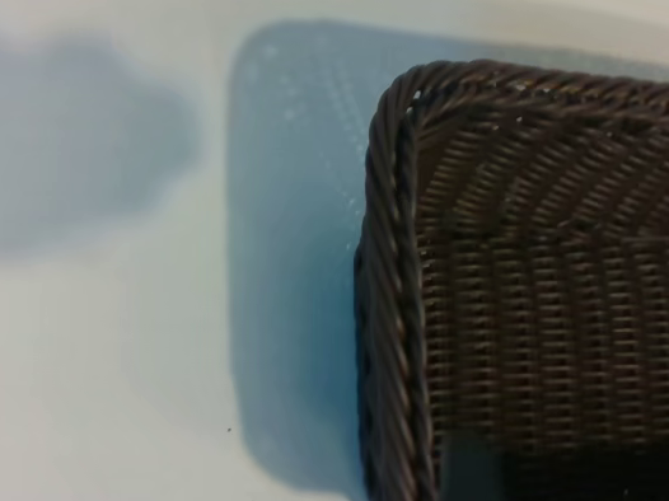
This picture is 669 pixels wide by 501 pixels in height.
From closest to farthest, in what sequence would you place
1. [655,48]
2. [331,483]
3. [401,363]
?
1. [401,363]
2. [331,483]
3. [655,48]

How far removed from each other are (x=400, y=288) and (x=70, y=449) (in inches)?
3.86

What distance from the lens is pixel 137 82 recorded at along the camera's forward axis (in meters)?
0.191

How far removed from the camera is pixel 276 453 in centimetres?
19.6

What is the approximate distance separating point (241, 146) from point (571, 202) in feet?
0.342

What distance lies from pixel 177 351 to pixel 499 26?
162 mm

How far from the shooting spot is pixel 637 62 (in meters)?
0.262

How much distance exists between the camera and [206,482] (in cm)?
18.8

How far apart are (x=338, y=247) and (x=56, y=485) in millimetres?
102

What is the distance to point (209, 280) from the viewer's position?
0.194 meters

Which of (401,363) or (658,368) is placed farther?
(658,368)

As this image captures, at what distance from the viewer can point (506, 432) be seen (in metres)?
0.206

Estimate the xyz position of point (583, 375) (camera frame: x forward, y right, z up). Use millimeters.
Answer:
(215, 82, -41)

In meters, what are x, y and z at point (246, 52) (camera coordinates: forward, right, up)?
(0.204, -0.027, 0.061)

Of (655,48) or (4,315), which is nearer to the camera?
(4,315)

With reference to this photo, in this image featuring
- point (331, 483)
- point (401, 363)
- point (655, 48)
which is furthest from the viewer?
point (655, 48)

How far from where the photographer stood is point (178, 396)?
7.38 inches

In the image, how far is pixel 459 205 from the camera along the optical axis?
0.664ft

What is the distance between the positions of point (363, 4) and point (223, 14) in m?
0.048

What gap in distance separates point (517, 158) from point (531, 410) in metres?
0.082

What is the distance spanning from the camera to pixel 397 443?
0.147 meters

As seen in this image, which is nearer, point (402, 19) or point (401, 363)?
point (401, 363)

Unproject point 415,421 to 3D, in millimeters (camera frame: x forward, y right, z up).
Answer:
(147, 18, -38)
